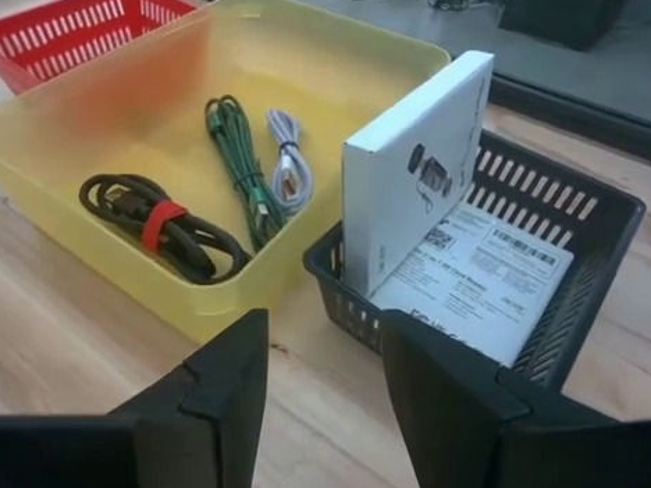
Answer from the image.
Prompt: Between point (x=270, y=456) and point (x=135, y=232), how much farther out is the latter? Use a full sentence.
Response: Along the optical axis, point (x=135, y=232) is offset behind point (x=270, y=456) by 5.6 centimeters.

Prompt: Does point (x=591, y=89) or point (x=56, y=332) sit farther from the camera? Use a full sentence.
Response: Depth comparison of point (x=591, y=89) and point (x=56, y=332): the farther is point (x=591, y=89).

Prompt: Measure how far point (x=86, y=282) and point (x=56, y=332) are from each other. Use a full sentence.
Response: distance from point (x=86, y=282) to point (x=56, y=332) is roughly 3.3 centimeters

Prompt: Along the viewing direction, how far away is point (x=565, y=25)? Use a full sentence.
Response: From the look of it, point (x=565, y=25) is 242.8 centimeters from the camera.

Prompt: Which has the larger depth value, point (x=532, y=64) or point (x=86, y=282)? Use a full sentence.
Response: Of point (x=532, y=64) and point (x=86, y=282), the one with the larger depth is point (x=532, y=64).

